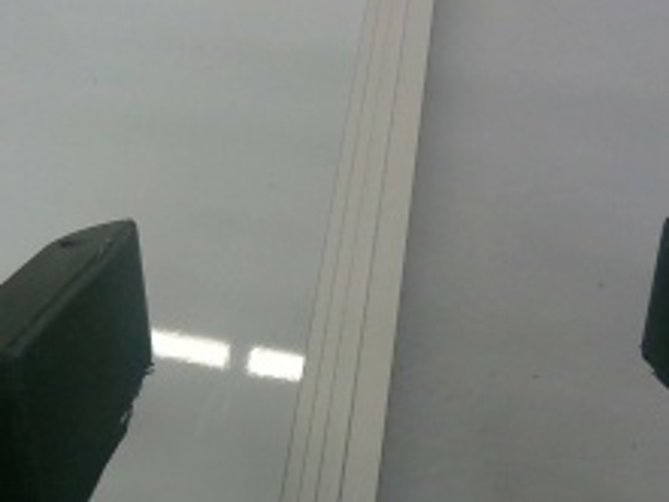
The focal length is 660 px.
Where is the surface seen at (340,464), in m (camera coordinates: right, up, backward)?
(0.001, -0.036, -0.110)

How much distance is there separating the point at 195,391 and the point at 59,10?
112mm

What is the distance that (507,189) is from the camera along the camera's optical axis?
0.487 ft

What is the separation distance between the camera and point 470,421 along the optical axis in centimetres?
12.6

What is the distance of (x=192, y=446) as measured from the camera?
0.409 ft

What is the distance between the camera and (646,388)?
12.7cm

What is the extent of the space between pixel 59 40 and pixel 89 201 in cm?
5.0

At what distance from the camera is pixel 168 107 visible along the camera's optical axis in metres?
0.16

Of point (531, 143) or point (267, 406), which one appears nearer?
point (267, 406)

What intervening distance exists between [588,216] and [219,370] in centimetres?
8.7

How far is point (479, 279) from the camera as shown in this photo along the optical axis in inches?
5.47

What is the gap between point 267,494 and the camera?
0.12 metres

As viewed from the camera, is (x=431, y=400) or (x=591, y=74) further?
(x=591, y=74)

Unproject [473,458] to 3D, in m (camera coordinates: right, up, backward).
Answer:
(0.026, -0.039, -0.123)

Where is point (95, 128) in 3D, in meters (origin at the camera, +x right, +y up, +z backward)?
(-0.057, 0.029, -0.159)

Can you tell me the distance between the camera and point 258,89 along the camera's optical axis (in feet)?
0.53

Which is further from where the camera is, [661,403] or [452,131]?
[452,131]

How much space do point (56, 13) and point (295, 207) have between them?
0.09 m

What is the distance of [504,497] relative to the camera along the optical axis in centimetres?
11.9

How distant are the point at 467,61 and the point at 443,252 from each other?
5.4cm

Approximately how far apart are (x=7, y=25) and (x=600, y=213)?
0.16m
